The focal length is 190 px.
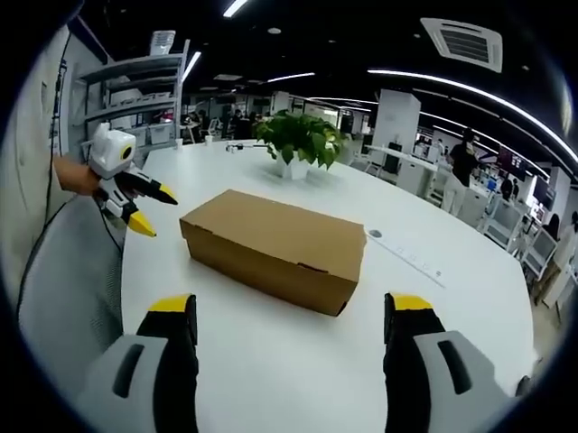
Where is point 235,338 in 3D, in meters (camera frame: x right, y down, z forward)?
(-0.074, 0.171, 0.210)

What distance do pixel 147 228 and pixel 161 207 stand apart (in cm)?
34.0

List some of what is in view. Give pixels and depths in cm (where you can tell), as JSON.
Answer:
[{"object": "white desk", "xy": [271, 379]}, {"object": "brown shoe box", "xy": [275, 248], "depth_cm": 25.5}, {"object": "white pot", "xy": [294, 169], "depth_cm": 77.6}]

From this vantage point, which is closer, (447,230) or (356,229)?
(356,229)

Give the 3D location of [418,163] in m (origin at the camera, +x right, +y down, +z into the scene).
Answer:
(2.003, -0.774, 2.405)

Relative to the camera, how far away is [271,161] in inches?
41.86

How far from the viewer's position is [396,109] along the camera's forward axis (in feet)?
14.02

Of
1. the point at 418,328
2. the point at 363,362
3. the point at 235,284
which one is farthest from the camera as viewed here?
the point at 235,284

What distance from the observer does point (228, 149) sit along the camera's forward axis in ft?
4.01

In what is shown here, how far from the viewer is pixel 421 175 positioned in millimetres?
2416

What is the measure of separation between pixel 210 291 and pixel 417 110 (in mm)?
6398

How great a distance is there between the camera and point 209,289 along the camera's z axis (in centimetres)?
27.8

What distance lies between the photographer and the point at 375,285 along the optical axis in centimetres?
32.0

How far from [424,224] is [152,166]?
4.451 feet

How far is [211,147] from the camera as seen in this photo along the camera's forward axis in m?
1.37

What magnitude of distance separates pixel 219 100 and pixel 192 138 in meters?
2.14

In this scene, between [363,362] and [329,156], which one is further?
[329,156]

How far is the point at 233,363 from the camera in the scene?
17.7 centimetres
